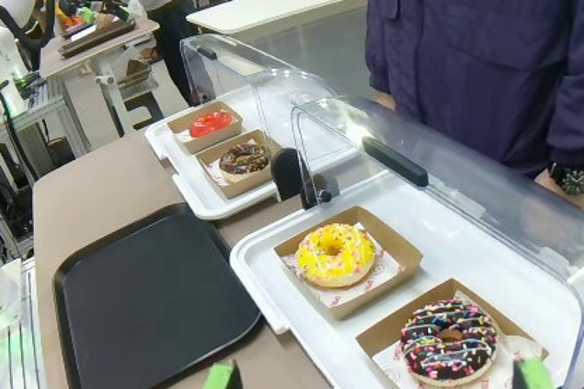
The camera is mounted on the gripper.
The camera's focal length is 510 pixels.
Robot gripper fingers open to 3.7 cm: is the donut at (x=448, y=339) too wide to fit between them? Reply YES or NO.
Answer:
YES
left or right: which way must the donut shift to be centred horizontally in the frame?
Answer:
left
